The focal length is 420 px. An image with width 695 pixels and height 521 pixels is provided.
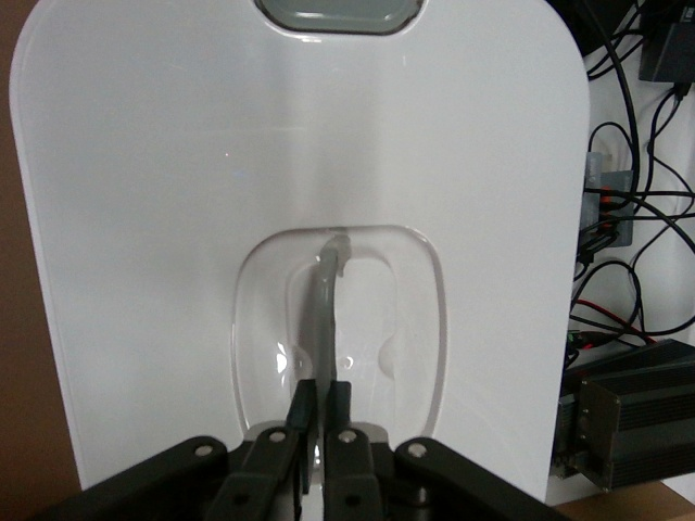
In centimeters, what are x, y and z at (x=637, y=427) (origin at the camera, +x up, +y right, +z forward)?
(-18.0, 31.9, 46.3)

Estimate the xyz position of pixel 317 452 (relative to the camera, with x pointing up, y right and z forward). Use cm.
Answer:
(-6.5, -1.2, 14.6)

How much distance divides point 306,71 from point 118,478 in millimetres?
159

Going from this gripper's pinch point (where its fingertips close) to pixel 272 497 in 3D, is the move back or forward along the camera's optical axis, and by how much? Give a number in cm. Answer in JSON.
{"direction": "back", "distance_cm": 7.6}

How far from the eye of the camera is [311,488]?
203 mm

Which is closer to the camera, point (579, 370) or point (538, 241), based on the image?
point (538, 241)

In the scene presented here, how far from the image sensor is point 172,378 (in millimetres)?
200

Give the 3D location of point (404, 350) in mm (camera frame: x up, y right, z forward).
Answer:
(-45, 28, 223)

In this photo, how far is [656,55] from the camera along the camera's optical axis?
49.8 cm

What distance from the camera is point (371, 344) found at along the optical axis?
0.720 feet

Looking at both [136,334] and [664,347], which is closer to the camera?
[136,334]

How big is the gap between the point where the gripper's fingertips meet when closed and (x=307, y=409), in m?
0.030

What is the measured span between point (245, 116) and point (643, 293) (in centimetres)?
61.5

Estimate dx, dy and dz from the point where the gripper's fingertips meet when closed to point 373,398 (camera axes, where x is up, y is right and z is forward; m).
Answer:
(-0.009, 0.022, 0.061)

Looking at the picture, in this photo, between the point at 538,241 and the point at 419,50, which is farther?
the point at 538,241

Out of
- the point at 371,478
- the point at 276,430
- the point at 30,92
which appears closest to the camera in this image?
the point at 371,478

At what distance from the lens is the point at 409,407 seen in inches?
9.10

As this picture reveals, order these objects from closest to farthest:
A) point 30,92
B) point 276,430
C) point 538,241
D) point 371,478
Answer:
point 371,478
point 276,430
point 30,92
point 538,241

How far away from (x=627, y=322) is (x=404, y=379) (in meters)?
0.503

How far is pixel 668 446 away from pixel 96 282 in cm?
59.7

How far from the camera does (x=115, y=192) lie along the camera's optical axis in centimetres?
17.6

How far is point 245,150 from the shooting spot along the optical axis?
18.3cm

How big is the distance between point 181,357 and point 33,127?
11.3 cm

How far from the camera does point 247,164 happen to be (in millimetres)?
184

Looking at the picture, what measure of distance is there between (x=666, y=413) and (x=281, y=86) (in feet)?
1.776

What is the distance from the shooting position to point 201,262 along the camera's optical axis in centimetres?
19.0

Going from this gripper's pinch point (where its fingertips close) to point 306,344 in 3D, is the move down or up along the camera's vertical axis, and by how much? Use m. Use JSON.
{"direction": "up", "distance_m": 0.023}
